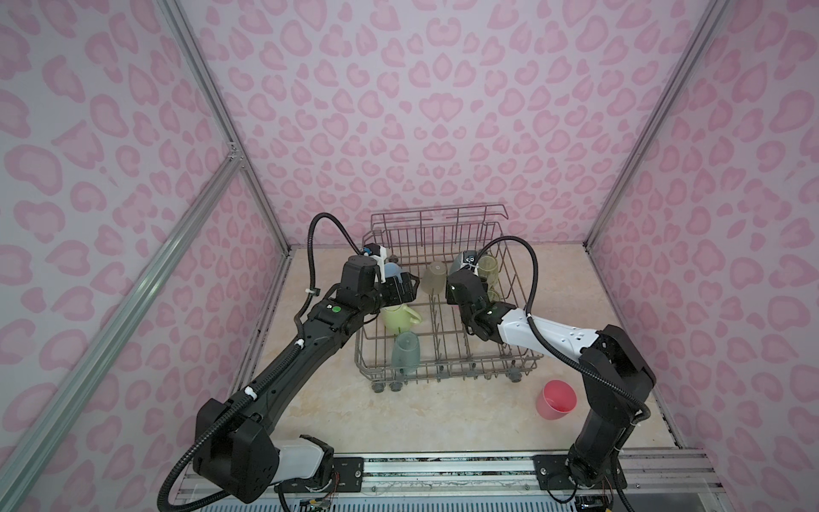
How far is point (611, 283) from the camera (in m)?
1.152
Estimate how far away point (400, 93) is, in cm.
85.9
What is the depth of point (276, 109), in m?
0.880
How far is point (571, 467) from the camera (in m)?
0.666
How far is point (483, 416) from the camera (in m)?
0.836
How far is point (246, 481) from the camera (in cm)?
40.1
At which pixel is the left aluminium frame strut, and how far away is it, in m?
(112, 340), 0.542 m
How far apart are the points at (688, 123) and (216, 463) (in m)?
1.217
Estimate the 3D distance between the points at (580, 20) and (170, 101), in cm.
95.6
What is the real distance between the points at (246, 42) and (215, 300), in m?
0.653
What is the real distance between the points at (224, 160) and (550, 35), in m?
0.911
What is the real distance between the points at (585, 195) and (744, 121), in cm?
44.3
